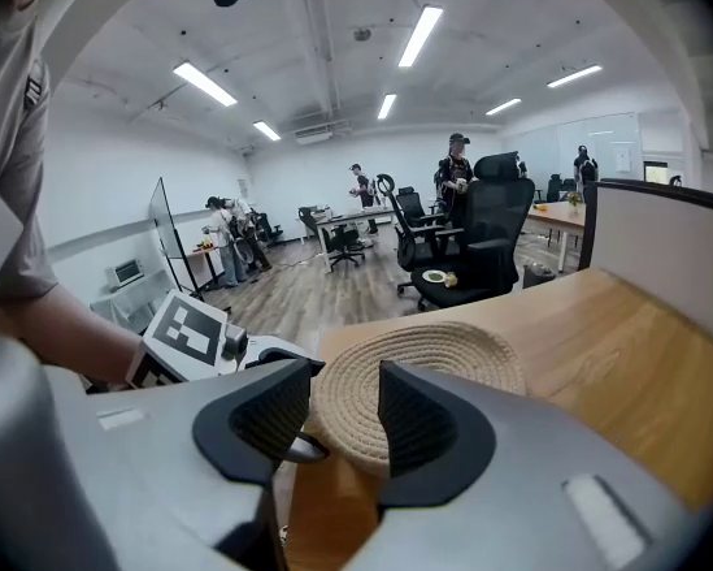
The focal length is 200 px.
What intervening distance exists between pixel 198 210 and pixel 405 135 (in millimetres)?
5527

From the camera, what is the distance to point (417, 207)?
3550 millimetres

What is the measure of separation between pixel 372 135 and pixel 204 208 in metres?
4.67

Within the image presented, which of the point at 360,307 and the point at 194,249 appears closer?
the point at 360,307

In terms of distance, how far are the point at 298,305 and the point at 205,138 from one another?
4588mm

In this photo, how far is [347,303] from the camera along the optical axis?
2062 millimetres

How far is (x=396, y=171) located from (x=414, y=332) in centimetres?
587.7

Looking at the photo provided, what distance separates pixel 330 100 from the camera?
11.116ft

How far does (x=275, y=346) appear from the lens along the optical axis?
241 millimetres

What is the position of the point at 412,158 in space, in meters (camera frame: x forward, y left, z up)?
(4.814, -1.625, 3.546)

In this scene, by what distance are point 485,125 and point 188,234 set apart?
794.7 cm

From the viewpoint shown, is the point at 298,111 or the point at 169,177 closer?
the point at 169,177

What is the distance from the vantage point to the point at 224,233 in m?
2.88

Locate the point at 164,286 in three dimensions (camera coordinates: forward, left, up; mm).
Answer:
(1884, 2459, -67)

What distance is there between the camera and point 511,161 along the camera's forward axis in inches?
33.01

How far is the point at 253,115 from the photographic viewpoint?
10.286 feet

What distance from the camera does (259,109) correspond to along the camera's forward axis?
9.913 feet

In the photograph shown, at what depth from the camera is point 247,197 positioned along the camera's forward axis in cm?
501.3

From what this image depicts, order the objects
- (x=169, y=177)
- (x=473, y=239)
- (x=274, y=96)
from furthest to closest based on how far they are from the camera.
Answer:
1. (x=274, y=96)
2. (x=169, y=177)
3. (x=473, y=239)

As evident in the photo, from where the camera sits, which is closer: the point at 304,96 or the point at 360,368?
the point at 360,368

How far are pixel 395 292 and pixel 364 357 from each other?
1907 millimetres

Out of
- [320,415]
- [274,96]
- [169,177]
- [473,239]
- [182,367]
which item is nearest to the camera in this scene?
[182,367]

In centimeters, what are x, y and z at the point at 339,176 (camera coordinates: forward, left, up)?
(515.7, 46.1, 314.5)
